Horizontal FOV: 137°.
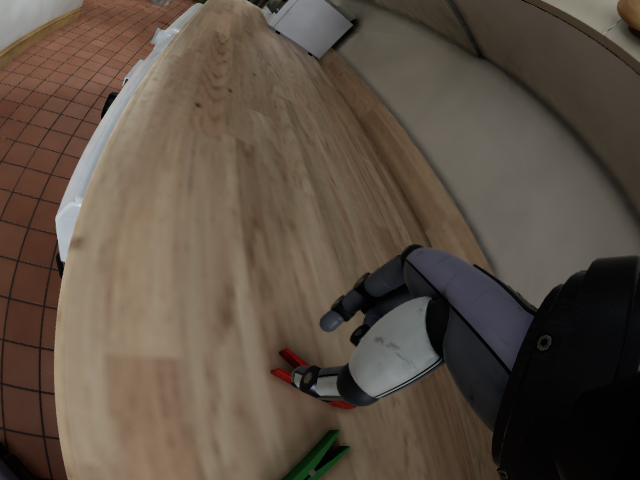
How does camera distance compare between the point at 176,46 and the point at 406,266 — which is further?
the point at 176,46

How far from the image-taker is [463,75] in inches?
22.73

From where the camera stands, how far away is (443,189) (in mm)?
574

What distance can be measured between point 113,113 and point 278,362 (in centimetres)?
35.1

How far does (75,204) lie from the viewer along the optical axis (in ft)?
0.562

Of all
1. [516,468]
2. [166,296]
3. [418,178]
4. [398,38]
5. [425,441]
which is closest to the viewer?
[516,468]

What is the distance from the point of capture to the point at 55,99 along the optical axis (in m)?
0.870

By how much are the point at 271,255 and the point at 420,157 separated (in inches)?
21.78

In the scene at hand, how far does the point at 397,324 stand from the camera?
76mm

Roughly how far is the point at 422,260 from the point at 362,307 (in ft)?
0.211

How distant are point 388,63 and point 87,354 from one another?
1.046m

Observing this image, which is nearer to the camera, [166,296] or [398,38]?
[166,296]

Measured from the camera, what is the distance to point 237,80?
0.376 m

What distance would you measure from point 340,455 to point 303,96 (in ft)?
2.093

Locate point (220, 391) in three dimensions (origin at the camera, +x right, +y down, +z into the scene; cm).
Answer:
(-5.8, 8.8, 13.2)

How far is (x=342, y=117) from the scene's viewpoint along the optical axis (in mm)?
685

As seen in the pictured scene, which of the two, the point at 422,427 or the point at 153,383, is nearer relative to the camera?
the point at 153,383

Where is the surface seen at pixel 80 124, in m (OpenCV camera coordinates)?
(-1.334, -0.644, 0.970)

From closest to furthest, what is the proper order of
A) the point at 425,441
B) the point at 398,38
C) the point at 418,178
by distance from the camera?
the point at 425,441, the point at 418,178, the point at 398,38

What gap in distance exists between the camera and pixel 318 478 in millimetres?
122

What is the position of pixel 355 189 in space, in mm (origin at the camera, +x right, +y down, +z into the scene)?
(59, -84, 437)

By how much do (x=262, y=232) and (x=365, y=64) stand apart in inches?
37.88

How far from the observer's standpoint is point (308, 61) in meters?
0.936
